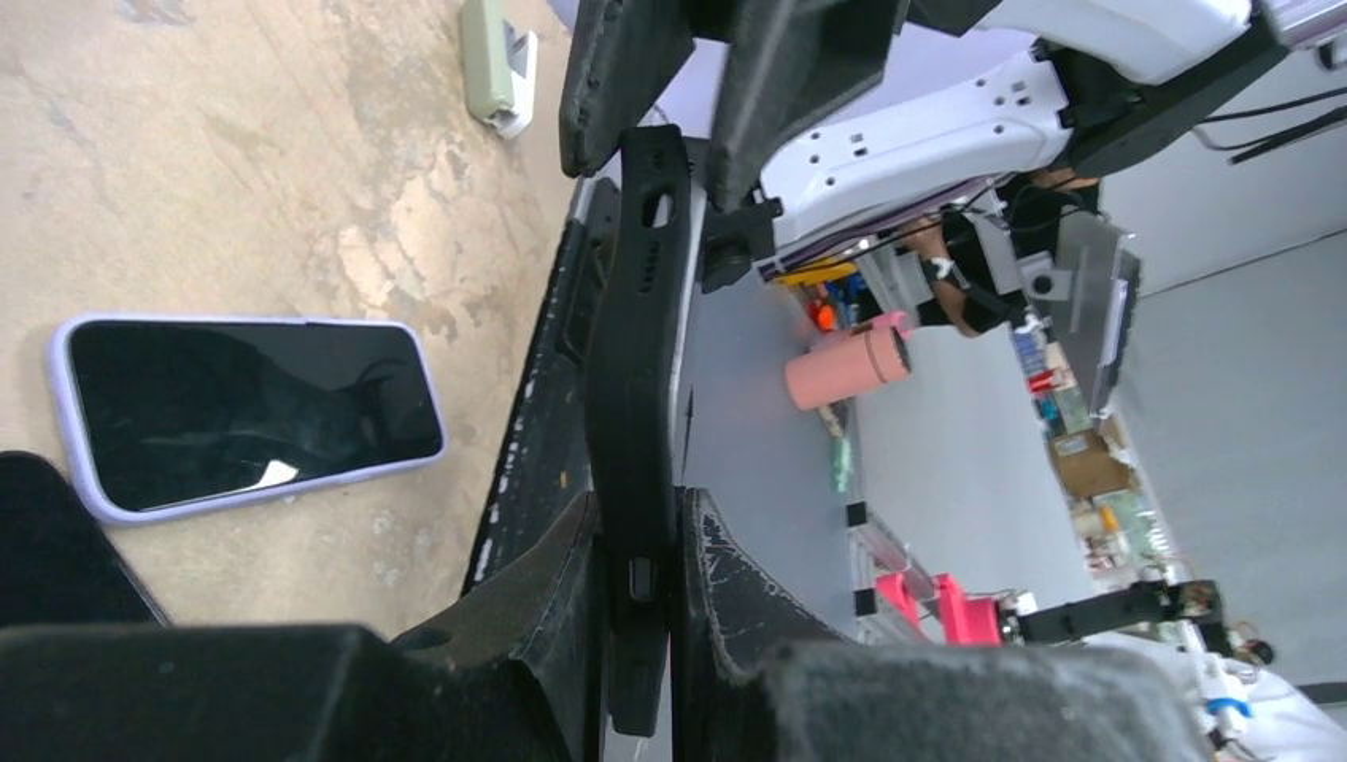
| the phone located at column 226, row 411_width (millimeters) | 75 |
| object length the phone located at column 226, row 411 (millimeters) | 148 |
